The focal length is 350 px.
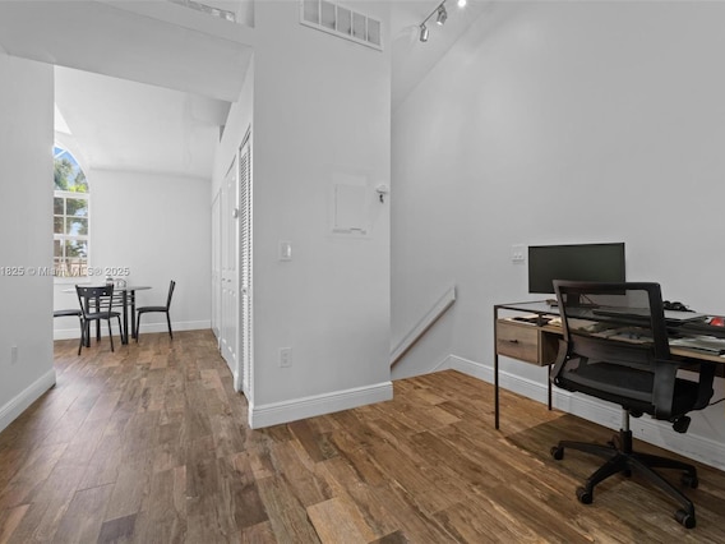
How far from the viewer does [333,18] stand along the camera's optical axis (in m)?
2.59

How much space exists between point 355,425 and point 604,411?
167cm

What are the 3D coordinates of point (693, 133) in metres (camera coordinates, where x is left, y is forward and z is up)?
(-1.83, 1.87, 0.76)

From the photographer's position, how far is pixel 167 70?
2.58 metres

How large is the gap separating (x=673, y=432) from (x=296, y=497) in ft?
6.97

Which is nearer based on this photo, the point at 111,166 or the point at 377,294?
the point at 377,294

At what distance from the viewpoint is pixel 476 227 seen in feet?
10.8

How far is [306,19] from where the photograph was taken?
2501 millimetres

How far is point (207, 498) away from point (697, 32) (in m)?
3.47

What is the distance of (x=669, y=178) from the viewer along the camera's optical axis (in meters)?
1.97

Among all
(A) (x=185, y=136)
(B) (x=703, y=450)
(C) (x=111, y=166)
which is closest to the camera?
(B) (x=703, y=450)

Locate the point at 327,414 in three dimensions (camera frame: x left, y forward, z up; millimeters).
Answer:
(253, 2563, -1040)

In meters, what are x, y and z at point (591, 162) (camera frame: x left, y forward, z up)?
(-1.59, 2.37, 0.76)

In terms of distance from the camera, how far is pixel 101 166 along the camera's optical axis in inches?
229

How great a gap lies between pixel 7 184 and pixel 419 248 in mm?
3577

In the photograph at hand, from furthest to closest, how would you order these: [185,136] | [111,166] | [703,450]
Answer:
[111,166], [185,136], [703,450]

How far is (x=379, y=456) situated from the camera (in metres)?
1.98

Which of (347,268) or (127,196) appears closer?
(347,268)

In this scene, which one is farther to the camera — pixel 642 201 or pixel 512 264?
pixel 512 264

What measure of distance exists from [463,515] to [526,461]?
0.61 meters

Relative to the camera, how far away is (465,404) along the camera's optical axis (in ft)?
8.84

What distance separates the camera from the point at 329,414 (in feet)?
8.41

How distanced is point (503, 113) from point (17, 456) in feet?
13.6
